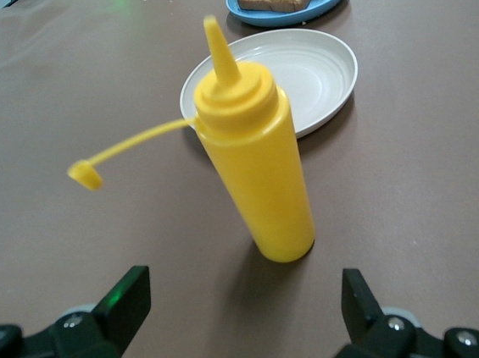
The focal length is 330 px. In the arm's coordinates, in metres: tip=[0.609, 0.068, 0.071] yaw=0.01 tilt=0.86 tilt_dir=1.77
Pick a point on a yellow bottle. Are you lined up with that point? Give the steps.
Yellow bottle: pixel (256, 172)
Going straight down, the gripper lands at: (278, 317)
Offset right in the picture ≈ 0.011 m, after correcting for the viewing angle (in raw pixels, the point is left of the landing spot)
Offset up in the picture ≈ 0.037 m
Picture right, in the arm's axes = (cos(yaw), sin(yaw)) = (cos(0.01), sin(0.01)) = (1.000, 0.010)
Picture up, in the arm's axes = (-sin(yaw), cos(yaw)) = (-0.010, 1.000)
Move = offset right * picture right + offset up * picture up = 0.011 * (1.000, 0.010) + 0.037 * (-0.010, 1.000) = (0.011, 0.037) m
New position = tip + move = (0.609, 0.068) + (0.011, 0.037) = (0.620, 0.105) m
Distance to move = sqrt(0.011^2 + 0.037^2) = 0.039 m
Lined up (within 0.02 m)? 0.039 >= 0.02, so no
